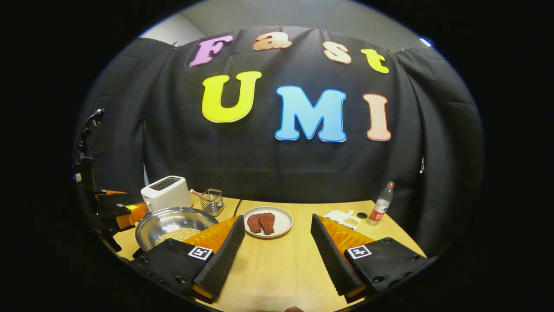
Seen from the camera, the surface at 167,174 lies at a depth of 68 cm.
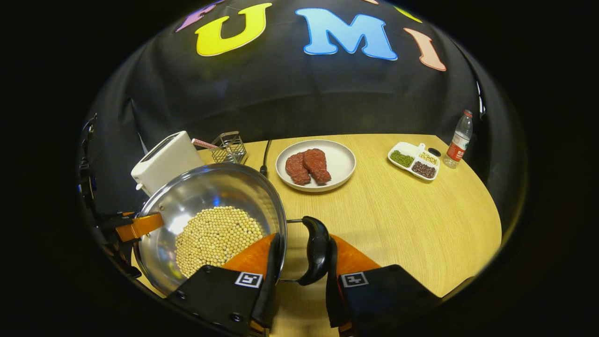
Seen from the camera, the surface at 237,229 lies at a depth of 19 cm.
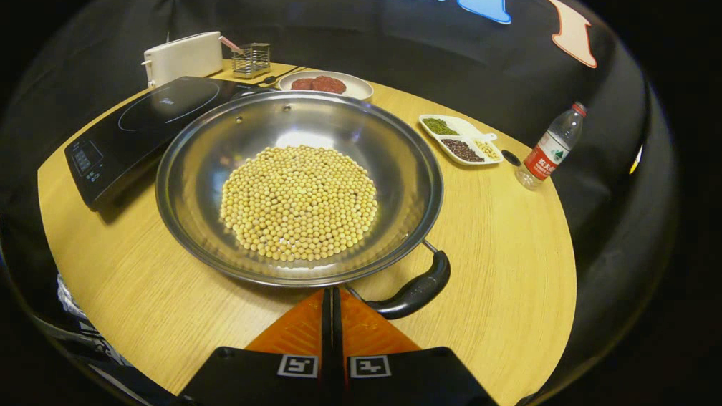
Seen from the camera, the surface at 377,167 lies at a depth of 27 cm.
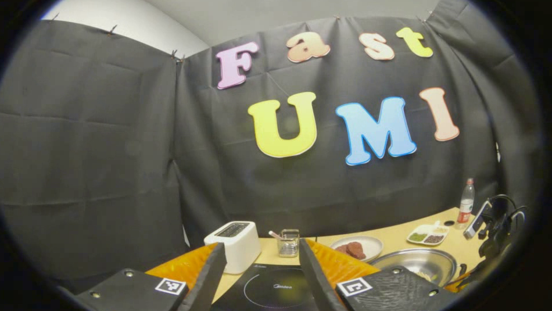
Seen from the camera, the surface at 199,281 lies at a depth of 8 cm.
